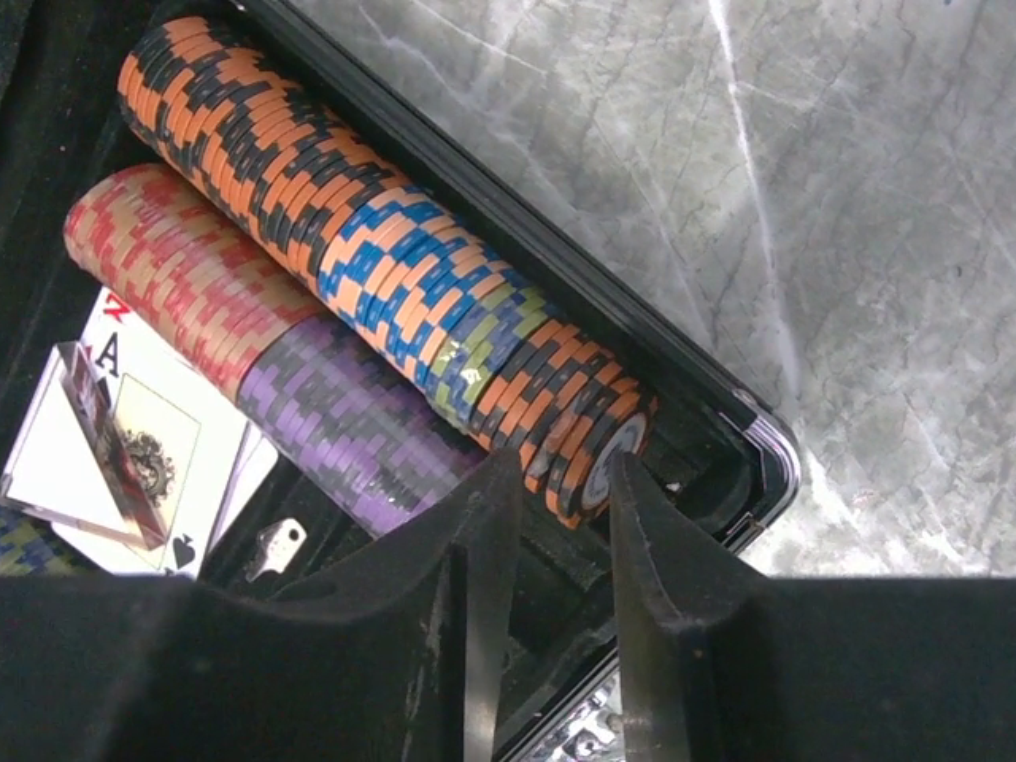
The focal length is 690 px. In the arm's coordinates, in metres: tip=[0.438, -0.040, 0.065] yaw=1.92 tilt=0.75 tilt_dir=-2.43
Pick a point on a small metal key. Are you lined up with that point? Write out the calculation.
Small metal key: at (277, 545)
Where the gripper would land, going straight down: (577, 451)
Offset right in the image ≈ -0.122 m
Offset up in the image ≈ -0.055 m
Image right, in the arm's axes = (cos(yaw), sin(yaw)) = (cos(1.92), sin(1.92)) = (-0.342, 0.940)
Image up, in the arm's axes = (-sin(yaw), cos(yaw)) = (-0.940, -0.342)
Move = offset right × image right + offset up × image up = -0.122 × (-0.342, 0.940) + (-0.055) × (-0.940, -0.342) = (0.093, -0.096) m
Target = tip + move = (0.438, -0.040) + (0.093, -0.096) = (0.531, -0.136) m
Length of the move = √(0.093² + (-0.096)²) = 0.134 m
Lined up (within 0.02 m)? 0.134 ≥ 0.02, so no
